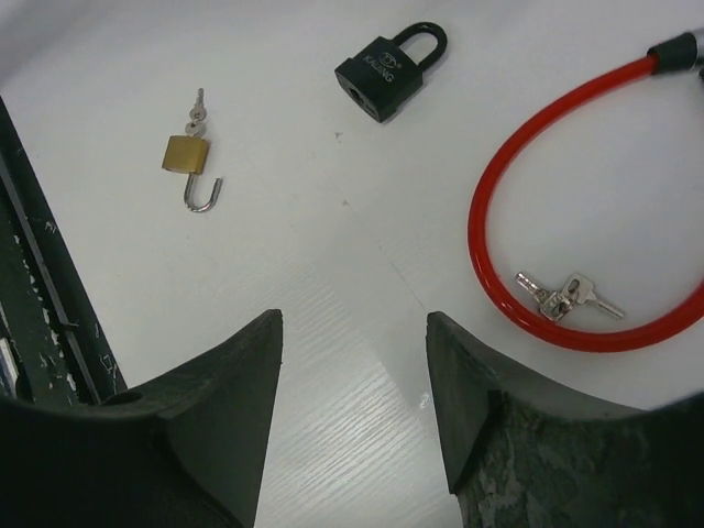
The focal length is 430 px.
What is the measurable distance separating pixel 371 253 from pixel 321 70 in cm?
17.2

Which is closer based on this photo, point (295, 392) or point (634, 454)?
point (634, 454)

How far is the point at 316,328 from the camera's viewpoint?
1.072ft

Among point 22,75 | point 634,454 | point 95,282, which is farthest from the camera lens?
point 22,75

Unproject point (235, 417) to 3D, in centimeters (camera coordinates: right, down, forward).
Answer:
(-2.6, 3.3, 9.5)

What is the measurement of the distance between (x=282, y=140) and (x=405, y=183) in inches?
4.57

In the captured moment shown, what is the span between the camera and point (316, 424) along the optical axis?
0.312 metres

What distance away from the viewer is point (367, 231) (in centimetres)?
33.3

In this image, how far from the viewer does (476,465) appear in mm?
92

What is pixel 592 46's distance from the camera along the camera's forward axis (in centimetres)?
32.1

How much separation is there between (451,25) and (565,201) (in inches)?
6.92

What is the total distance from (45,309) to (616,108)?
505mm

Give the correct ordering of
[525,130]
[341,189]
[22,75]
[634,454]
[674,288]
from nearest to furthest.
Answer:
[634,454], [674,288], [525,130], [341,189], [22,75]

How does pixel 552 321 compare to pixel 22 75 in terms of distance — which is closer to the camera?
pixel 552 321

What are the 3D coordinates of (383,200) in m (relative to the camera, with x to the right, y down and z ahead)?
(0.021, -0.053, 0.335)

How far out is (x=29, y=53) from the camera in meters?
0.473

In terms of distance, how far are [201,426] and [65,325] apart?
40.7cm

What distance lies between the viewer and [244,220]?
36.1 cm

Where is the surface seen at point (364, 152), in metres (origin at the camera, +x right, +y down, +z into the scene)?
(0.007, -0.094, 0.348)

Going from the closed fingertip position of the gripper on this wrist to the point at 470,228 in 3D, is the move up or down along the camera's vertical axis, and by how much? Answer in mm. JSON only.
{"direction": "up", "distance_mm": 48}

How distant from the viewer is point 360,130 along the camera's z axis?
353 mm

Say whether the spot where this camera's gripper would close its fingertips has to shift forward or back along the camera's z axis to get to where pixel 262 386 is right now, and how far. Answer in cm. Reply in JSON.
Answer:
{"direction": "back", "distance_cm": 2.8}

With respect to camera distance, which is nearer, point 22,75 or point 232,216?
point 232,216

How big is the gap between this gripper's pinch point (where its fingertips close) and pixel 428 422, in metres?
0.175

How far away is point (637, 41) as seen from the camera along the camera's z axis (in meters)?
0.314

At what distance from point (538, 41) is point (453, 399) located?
32.9 centimetres

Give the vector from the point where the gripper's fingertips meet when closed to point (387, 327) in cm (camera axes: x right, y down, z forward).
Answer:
(2.4, 2.4, 16.5)
